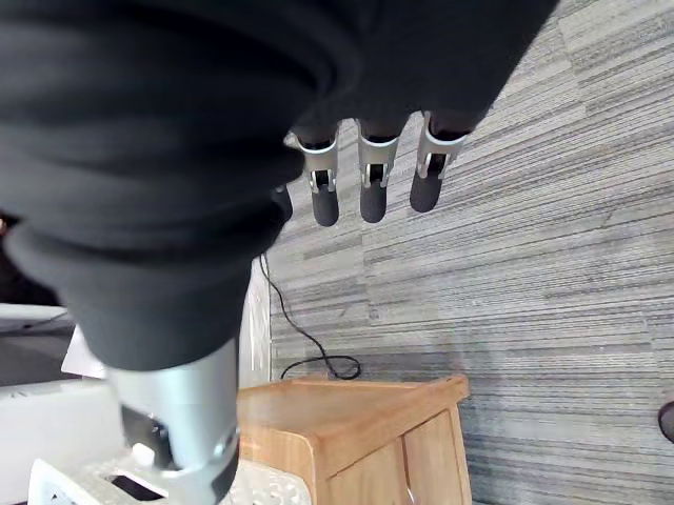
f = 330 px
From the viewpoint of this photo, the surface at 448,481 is 43 centimetres away.
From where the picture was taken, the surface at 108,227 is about 5 centimetres away.
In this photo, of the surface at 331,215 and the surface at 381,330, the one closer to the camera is the surface at 331,215.
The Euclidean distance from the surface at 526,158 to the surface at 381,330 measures 39 centimetres.
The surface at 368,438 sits 32 centimetres from the camera.
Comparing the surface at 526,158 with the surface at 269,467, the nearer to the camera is the surface at 269,467.
